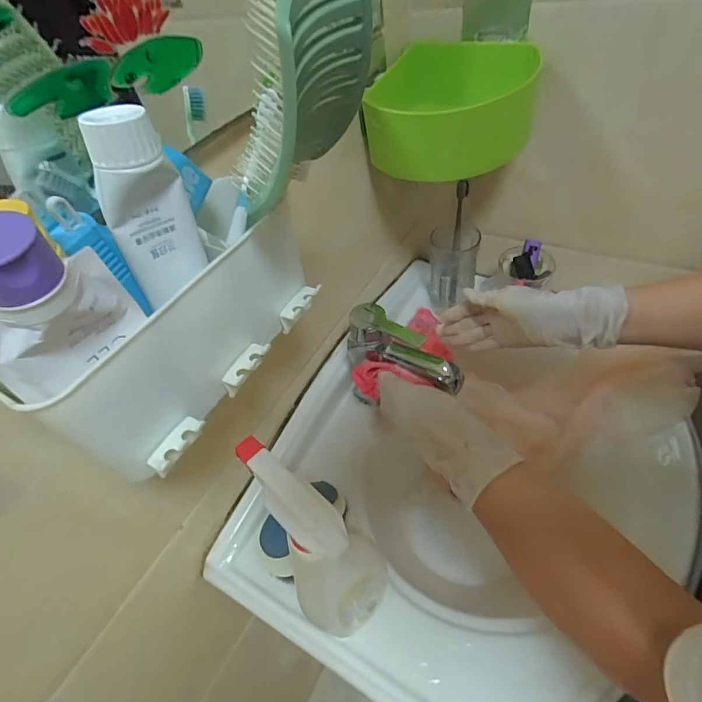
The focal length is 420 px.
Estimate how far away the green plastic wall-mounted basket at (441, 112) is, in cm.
50.3
